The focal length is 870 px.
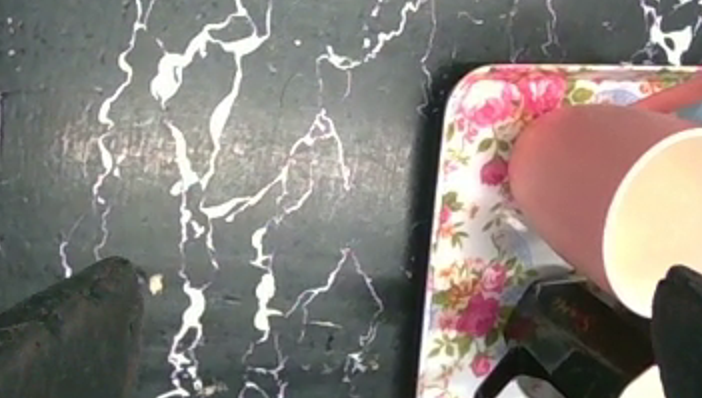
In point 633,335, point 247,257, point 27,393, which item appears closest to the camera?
point 27,393

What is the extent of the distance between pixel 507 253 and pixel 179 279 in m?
0.167

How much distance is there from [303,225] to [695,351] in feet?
0.967

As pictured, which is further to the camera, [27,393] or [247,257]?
[247,257]

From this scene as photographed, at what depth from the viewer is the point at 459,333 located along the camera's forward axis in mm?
456

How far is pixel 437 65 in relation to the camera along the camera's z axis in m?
0.406

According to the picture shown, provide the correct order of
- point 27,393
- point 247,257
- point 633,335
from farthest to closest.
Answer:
point 247,257 → point 633,335 → point 27,393

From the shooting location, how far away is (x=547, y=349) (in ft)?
1.341

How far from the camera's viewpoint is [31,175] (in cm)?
36.4

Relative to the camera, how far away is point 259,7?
1.217 ft

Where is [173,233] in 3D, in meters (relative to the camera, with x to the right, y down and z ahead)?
(-0.078, 0.015, 0.392)

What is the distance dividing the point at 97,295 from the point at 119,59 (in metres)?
0.246

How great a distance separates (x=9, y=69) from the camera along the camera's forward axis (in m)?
0.348

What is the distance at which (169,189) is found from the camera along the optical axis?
0.385 meters

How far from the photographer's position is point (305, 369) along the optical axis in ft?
1.434

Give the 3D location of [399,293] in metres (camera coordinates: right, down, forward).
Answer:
(0.025, 0.047, 0.440)

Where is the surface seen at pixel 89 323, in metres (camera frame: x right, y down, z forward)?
(-0.037, 0.018, 0.128)

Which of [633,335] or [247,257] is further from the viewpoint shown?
[247,257]

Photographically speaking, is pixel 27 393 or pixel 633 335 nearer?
pixel 27 393

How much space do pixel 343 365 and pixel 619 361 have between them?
0.468 feet

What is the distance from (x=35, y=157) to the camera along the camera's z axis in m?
0.363

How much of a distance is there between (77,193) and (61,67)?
0.054 m

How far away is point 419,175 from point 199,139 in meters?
0.108
